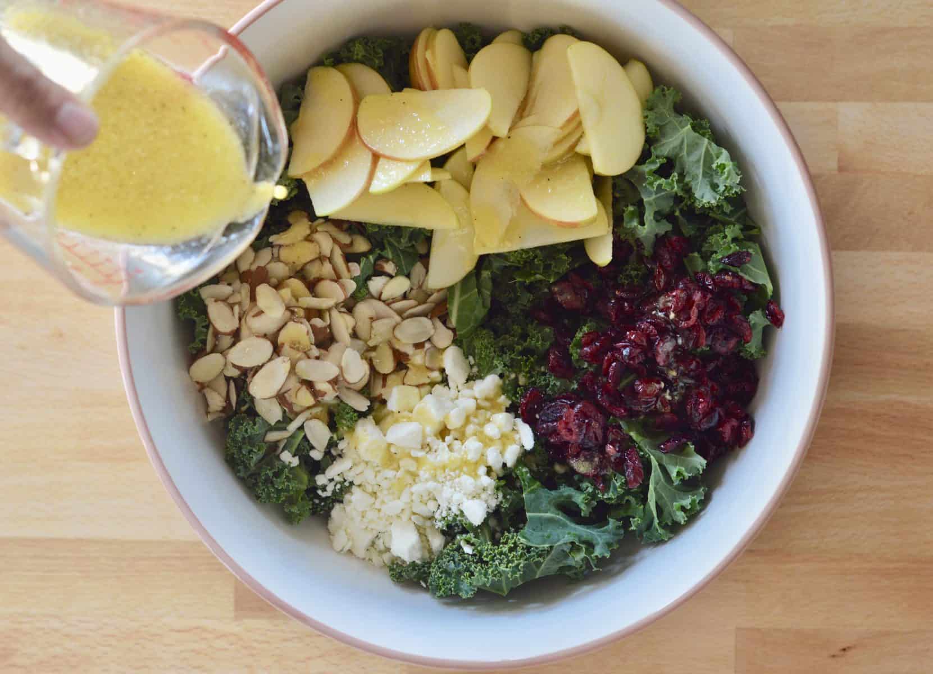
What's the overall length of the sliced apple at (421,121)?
approx. 58 millimetres
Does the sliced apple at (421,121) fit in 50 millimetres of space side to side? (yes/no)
yes
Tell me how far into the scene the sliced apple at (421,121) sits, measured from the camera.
approx. 573 millimetres
